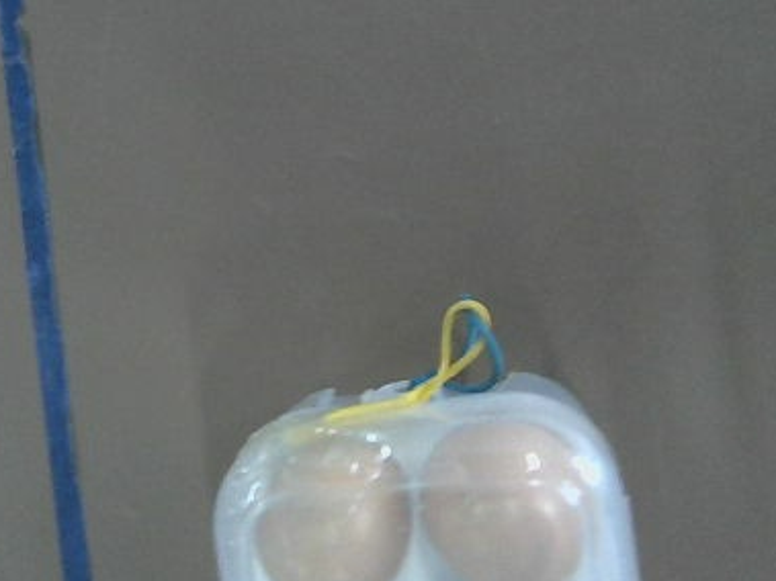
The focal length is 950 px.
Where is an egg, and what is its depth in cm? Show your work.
Position in the image: (500, 479)
Edge pixels: (424, 511), (578, 511)
Size in the image = 578 − 424 = 154 px
Real size ≈ 3.8 cm
Depth = focal length × real size / size in the image = 950 × 3.8 / 154 = 23.4 cm
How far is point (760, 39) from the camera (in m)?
0.27
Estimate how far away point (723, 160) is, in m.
0.27
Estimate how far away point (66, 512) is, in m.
0.31
